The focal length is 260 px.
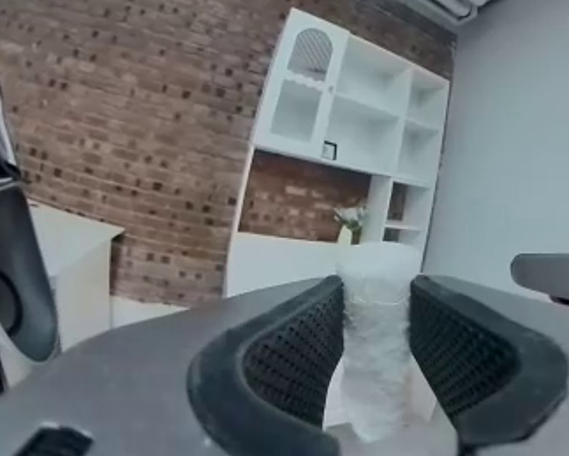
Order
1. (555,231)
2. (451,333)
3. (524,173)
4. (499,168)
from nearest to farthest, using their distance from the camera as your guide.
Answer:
(451,333), (555,231), (524,173), (499,168)

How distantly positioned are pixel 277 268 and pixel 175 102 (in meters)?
0.93

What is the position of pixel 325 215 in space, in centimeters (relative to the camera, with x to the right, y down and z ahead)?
(22.7, -6.6, 154.1)

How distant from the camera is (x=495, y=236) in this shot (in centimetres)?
120.6

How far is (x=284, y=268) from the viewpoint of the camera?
4.074 ft

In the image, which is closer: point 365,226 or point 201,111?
point 201,111

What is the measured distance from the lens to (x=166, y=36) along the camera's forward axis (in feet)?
3.78

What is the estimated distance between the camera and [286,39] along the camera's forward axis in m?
0.98

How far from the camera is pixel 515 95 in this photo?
1002 mm

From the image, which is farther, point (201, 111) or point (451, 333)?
point (201, 111)

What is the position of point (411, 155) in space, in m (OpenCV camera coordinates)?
(0.763, -0.420, 1.450)

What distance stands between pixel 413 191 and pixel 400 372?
1.53 meters

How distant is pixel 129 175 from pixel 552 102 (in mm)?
2207

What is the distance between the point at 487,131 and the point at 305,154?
45.89 inches

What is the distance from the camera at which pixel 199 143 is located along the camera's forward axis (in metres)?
1.33

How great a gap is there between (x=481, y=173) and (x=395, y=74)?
0.82m

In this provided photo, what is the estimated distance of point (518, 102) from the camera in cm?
98.7

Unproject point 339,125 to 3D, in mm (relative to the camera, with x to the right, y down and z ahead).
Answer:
(281, -552, 1359)

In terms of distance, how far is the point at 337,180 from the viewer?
1505 millimetres

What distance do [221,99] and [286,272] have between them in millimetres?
897

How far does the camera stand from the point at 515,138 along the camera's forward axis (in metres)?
1.04

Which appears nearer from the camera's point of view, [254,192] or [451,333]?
[451,333]

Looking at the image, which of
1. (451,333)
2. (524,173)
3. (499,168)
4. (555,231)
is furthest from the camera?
(499,168)
